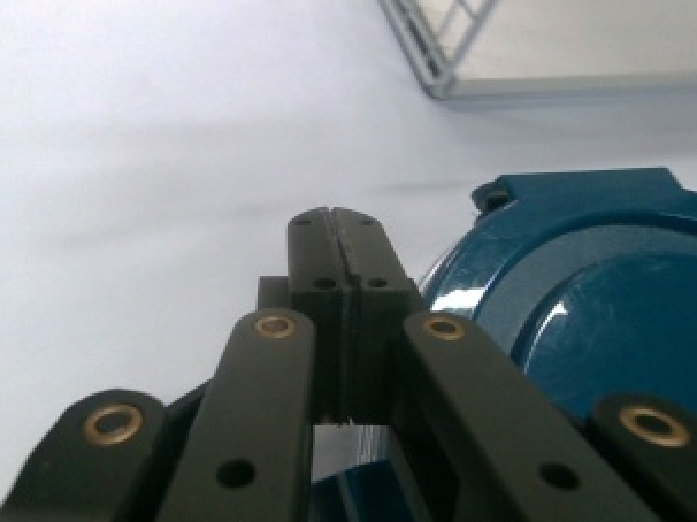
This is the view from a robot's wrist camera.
Q1. How far back from the lens is the spot at pixel (235, 26), in cm? Return JSON.
A1. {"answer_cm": 20.8}

Q2. Is the distance from the camera to the spot at pixel (54, 254) greater than the distance to the spot at pixel (265, 148)? Return JSON.
A2. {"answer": false}

Q3. What's the length of the vector from the spot at pixel (235, 26) to the spot at pixel (72, 238), in cm? Return JSON.
A3. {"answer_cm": 11.7}

Q4. what depth is the spot at pixel (72, 238) at
I need it in cm. Return JSON.
A4. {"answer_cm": 14.8}

